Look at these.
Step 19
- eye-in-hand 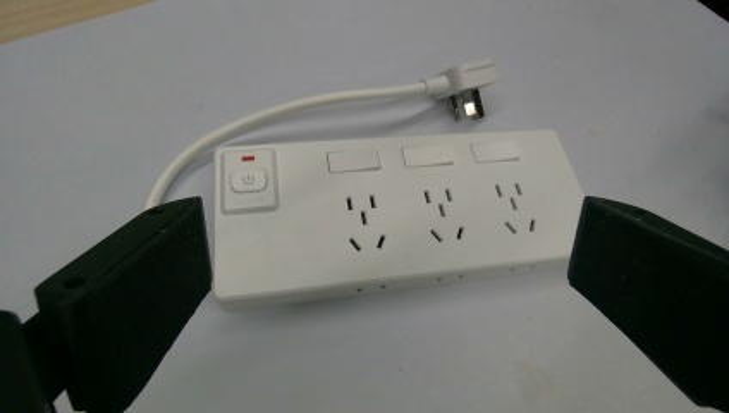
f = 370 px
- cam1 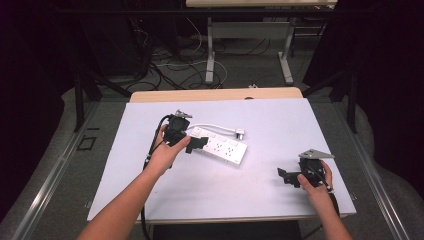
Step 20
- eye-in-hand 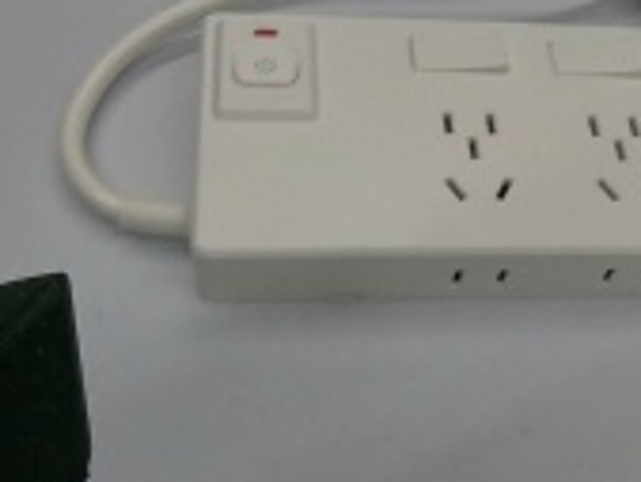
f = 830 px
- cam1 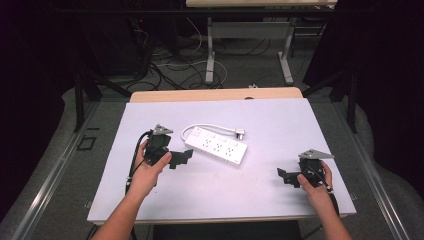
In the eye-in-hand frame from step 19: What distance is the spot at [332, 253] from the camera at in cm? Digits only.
18.8
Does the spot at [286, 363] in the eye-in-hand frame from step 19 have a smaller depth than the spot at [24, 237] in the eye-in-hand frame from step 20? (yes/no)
yes
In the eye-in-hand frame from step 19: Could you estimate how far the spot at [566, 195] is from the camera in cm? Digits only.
22.0
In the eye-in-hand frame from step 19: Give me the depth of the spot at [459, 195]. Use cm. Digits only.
21.0
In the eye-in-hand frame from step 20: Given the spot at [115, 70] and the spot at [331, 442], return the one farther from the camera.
spot at [115, 70]
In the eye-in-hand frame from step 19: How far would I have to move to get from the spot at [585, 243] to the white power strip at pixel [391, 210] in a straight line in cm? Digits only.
12.0
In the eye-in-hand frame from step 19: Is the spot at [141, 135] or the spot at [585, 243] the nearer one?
spot at [585, 243]
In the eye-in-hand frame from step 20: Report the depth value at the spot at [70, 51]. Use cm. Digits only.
28.0
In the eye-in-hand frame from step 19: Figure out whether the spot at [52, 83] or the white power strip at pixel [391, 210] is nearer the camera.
white power strip at pixel [391, 210]
